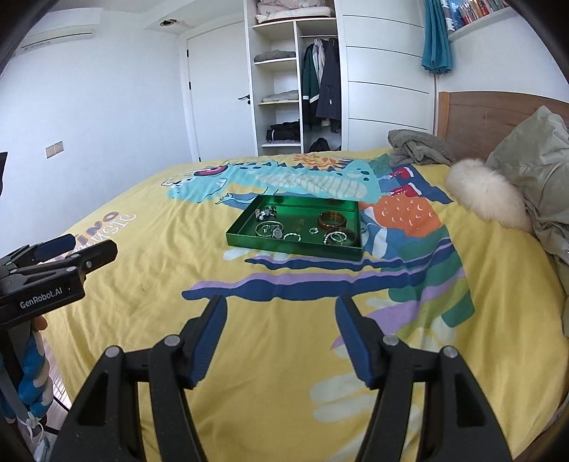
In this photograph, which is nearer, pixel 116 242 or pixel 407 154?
pixel 116 242

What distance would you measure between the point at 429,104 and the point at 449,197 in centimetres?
129.3

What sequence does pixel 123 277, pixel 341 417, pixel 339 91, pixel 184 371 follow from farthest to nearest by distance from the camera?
1. pixel 339 91
2. pixel 123 277
3. pixel 341 417
4. pixel 184 371

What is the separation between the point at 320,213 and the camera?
0.569m

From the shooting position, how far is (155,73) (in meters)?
1.555

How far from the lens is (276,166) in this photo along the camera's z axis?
3.358 ft

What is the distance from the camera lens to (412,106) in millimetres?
1170

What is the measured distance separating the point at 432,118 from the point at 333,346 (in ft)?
5.729

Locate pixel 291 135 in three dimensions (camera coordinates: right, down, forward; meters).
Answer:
(0.089, -0.882, 1.712)

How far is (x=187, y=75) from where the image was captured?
1.915 metres

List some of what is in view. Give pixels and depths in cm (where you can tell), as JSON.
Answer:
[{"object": "open wardrobe", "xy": [294, 89]}, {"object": "tray", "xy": [294, 245], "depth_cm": 45.5}, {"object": "grey garment", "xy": [414, 148], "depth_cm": 71.1}, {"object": "pale green jacket", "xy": [533, 167]}, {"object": "white fluffy cushion", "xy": [485, 199]}, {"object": "bedspread", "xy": [178, 270], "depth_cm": 44.1}]

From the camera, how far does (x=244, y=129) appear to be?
2.197m

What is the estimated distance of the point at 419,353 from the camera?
2.63 inches

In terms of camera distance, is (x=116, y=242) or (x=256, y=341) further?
(x=116, y=242)

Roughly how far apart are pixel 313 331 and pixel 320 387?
0.094m

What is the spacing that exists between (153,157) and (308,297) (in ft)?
7.648

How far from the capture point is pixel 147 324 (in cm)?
32.2

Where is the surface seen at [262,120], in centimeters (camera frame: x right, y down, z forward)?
(-16.1, -104.2, 170.8)
